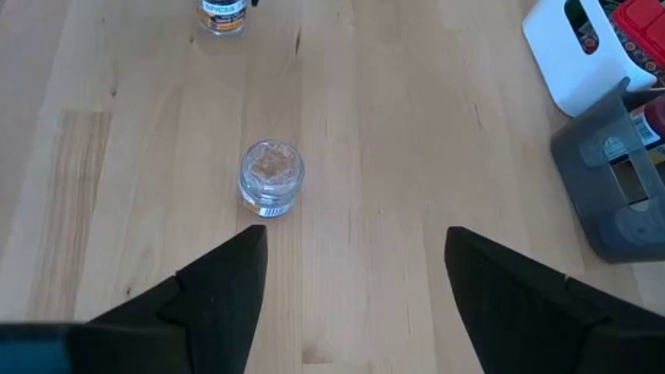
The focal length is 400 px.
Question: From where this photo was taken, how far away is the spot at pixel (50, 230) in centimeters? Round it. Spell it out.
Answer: Twenty-five centimetres

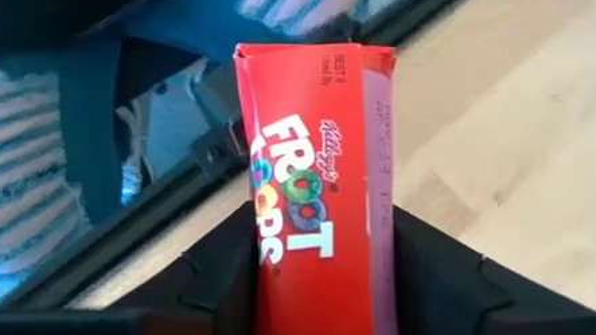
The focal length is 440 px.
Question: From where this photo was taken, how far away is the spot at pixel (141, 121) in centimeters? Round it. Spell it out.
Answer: Ninety-seven centimetres

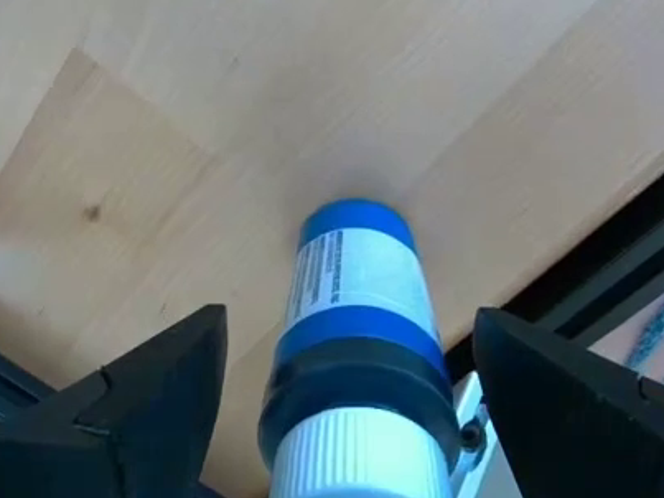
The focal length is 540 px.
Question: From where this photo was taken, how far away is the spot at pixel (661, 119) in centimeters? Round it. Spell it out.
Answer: Fourteen centimetres

